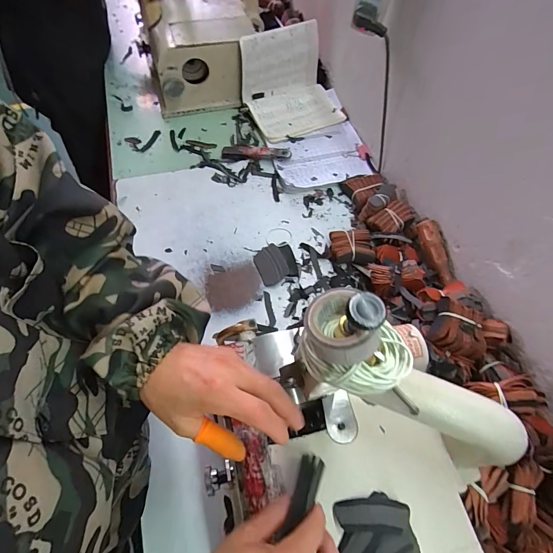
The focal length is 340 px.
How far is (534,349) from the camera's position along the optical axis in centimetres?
45.1

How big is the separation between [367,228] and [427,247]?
0.116 meters

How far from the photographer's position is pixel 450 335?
1.506 feet

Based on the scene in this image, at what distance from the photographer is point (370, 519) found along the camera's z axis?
329 mm

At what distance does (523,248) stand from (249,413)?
0.398 m

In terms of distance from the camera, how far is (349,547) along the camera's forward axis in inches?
12.58

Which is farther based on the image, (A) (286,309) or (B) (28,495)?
(A) (286,309)

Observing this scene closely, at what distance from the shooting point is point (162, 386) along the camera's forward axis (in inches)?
10.99

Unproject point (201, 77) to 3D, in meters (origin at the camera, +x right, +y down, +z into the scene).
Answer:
(-0.168, -0.443, 0.764)

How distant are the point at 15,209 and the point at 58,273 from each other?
0.241 ft

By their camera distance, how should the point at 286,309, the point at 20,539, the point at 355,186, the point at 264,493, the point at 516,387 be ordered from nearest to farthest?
1. the point at 20,539
2. the point at 264,493
3. the point at 516,387
4. the point at 286,309
5. the point at 355,186

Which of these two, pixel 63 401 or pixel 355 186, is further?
pixel 355 186

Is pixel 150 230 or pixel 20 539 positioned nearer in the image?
pixel 20 539

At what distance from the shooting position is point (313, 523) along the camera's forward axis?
28.9 cm

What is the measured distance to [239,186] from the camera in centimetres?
70.8

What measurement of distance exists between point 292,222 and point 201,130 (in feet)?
1.064

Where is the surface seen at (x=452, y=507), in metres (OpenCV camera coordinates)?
(0.178, 0.233, 0.346)

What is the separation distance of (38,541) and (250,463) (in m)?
0.192

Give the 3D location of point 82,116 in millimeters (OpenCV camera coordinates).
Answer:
(-450, -371, 797)

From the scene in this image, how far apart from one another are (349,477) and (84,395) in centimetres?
27.0

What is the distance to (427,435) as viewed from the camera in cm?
37.8

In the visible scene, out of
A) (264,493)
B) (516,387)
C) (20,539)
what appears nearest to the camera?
(20,539)

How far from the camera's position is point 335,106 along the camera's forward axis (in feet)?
2.662
